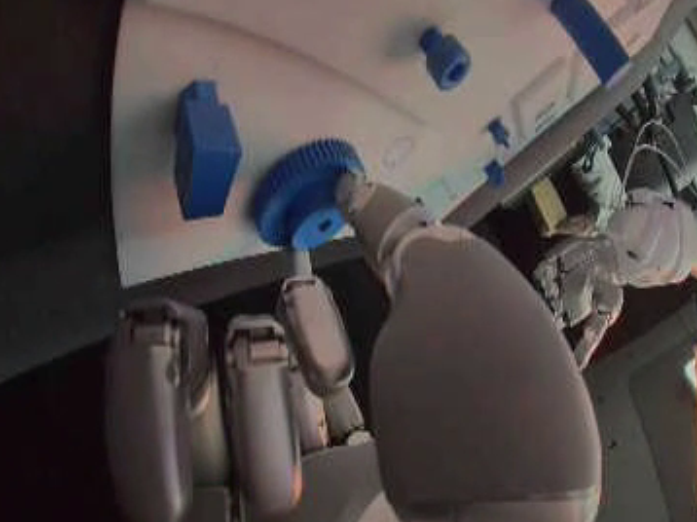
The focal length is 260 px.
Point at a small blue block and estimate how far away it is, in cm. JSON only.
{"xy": [207, 149], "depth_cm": 4.8}
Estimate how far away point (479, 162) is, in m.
0.258
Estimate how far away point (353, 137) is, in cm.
11.6
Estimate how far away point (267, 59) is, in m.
0.062
